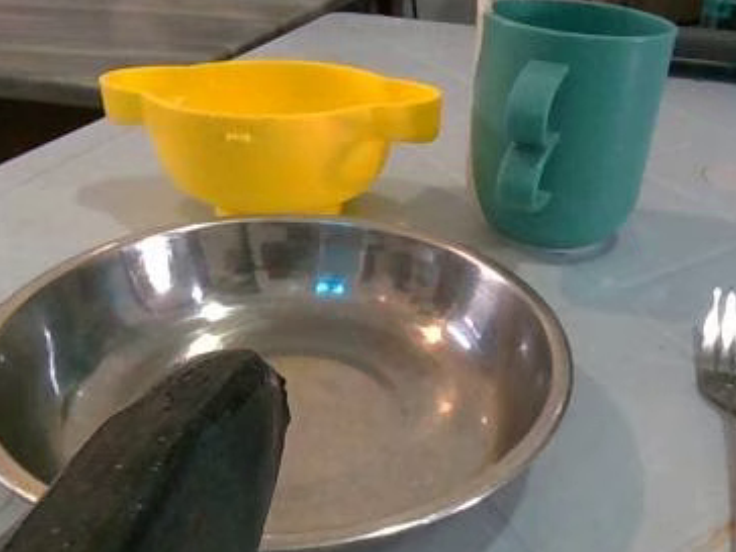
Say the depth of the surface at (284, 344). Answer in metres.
0.280
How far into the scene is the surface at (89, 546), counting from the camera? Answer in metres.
0.063
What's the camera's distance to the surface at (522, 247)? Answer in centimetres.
35.6
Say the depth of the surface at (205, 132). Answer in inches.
13.2
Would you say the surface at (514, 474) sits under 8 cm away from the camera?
No
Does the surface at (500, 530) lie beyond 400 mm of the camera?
No
